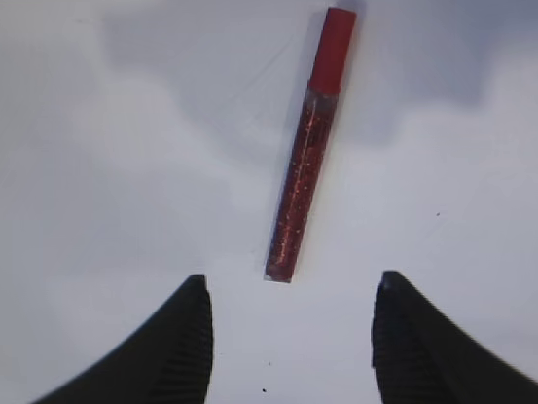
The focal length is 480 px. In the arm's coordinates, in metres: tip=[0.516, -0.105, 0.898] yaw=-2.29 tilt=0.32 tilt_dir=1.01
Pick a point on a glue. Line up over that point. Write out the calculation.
Glue: pixel (306, 157)
Going straight down, the gripper lands at: (359, 139)
Error right in the image: about -0.021 m
Error up in the image: about -0.006 m
Image right, in the arm's axes = (cos(yaw), sin(yaw)) = (cos(-2.29), sin(-2.29)) = (-0.659, -0.752)
Image up, in the arm's axes = (-sin(yaw), cos(yaw)) = (0.752, -0.659)
Move = error right * image right + error up * image up = -0.021 * (-0.659, -0.752) + (-0.006) * (0.752, -0.659) = (0.009, 0.020) m
New position = tip + move = (0.516, -0.105) + (0.009, 0.020) = (0.525, -0.085) m
Distance to move = sqrt(0.009^2 + 0.020^2) = 0.022 m
Lined up before moving (within 0.02 m)? 0.022 >= 0.02, so no
